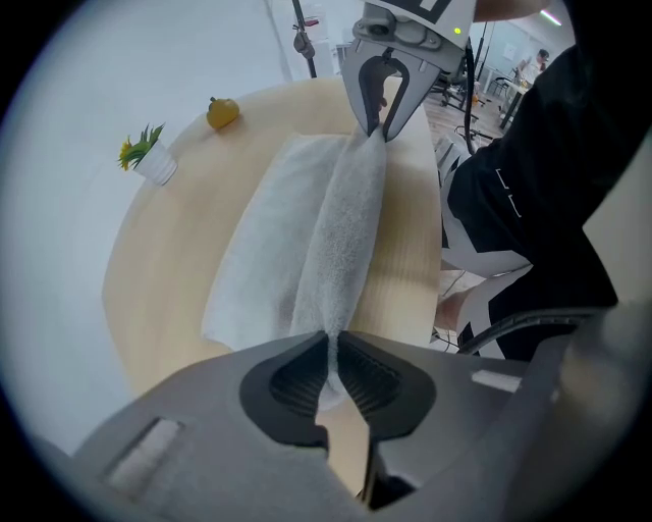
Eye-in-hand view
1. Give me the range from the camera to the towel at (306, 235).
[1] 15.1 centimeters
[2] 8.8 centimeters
1
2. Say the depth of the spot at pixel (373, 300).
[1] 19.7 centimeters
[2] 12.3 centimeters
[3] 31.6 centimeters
2
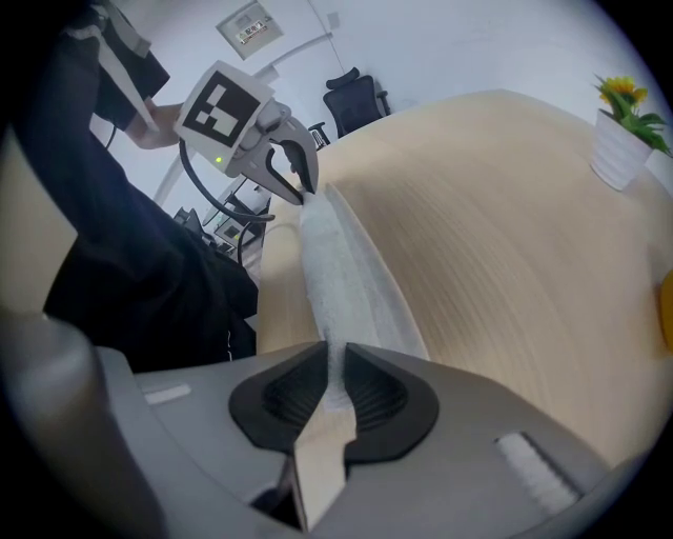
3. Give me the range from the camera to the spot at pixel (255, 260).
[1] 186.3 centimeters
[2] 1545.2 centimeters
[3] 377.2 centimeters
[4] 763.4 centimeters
1
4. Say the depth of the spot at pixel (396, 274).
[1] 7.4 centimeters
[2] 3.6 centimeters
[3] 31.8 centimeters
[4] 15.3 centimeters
4
